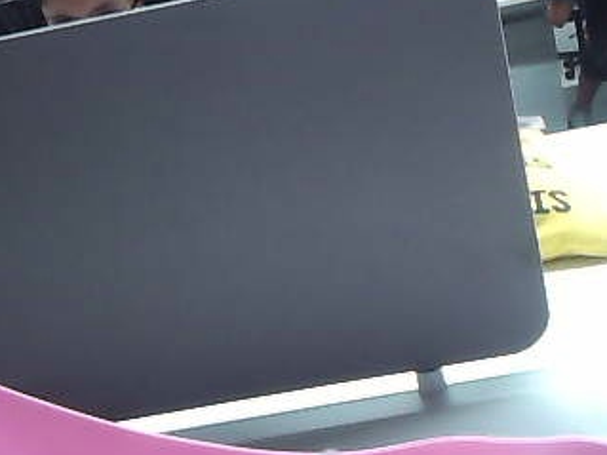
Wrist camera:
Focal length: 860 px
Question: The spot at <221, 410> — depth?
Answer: The camera is 0.747 metres from the spot at <221, 410>.

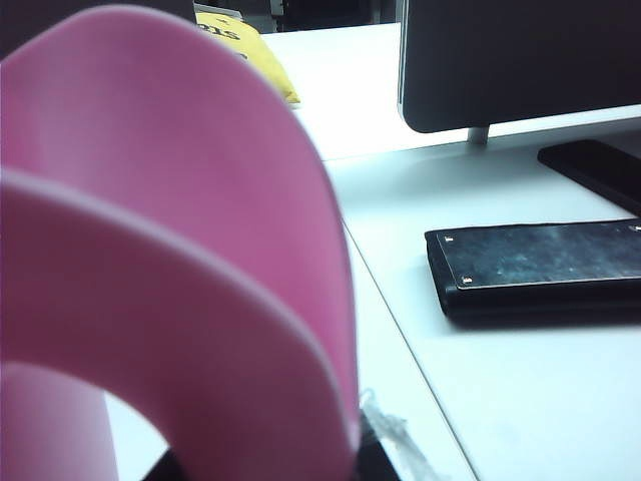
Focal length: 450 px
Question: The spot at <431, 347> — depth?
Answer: The camera is 0.287 metres from the spot at <431, 347>.

